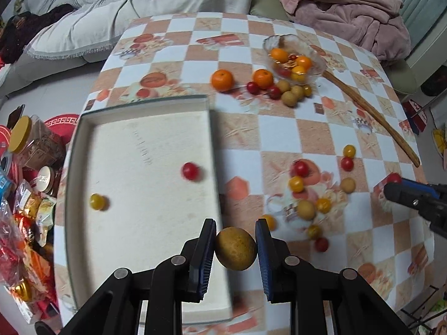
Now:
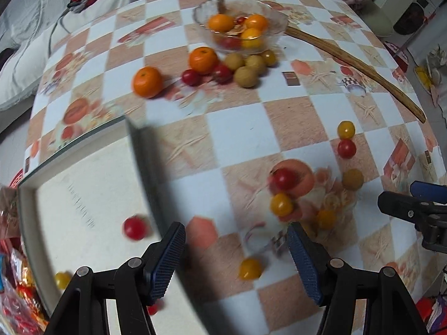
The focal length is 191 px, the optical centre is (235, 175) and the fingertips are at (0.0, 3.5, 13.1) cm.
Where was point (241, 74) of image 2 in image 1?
[286, 96]
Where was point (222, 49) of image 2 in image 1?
[277, 75]
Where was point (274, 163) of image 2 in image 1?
[295, 158]
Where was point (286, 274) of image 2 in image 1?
[288, 238]
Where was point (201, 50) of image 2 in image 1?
[264, 71]
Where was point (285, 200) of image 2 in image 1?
[300, 181]
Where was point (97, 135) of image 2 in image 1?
[179, 102]
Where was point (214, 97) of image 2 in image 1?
[265, 106]
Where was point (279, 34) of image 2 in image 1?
[318, 75]
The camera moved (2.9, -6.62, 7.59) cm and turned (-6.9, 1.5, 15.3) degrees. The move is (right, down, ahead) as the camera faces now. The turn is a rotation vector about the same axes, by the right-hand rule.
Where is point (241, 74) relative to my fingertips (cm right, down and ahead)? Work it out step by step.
Same point in image 1: (286, 96)
Lens distortion: too large to triangulate
Depth by eye: about 19.1 cm
Right of the camera: about 0.6 cm
Down from the camera: about -11.2 cm
Offset = (right, down, depth) - fingertips = (0.6, -11.2, 19.1) - (0.0, 3.5, 13.1) = (0.6, -14.7, 6.0) cm
Between the fingers? no
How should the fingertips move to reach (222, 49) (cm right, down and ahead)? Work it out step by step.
Same point in image 1: (277, 75)
Lens distortion: too large to triangulate
Depth by eye: about 20.2 cm
Right of the camera: about -1.7 cm
Down from the camera: about -15.8 cm
Offset = (right, down, depth) - fingertips = (-1.7, -15.8, 20.2) - (0.0, 3.5, 13.1) = (-1.7, -19.3, 7.1) cm
Between the fingers? no
